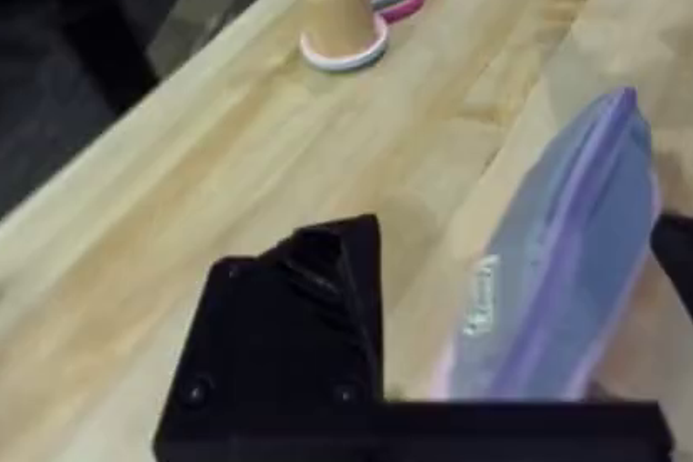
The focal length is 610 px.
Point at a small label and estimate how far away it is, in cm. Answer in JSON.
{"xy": [481, 308], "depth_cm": 31.1}
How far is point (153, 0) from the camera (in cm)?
223.2
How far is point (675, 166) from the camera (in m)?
0.425
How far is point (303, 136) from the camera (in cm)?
49.5
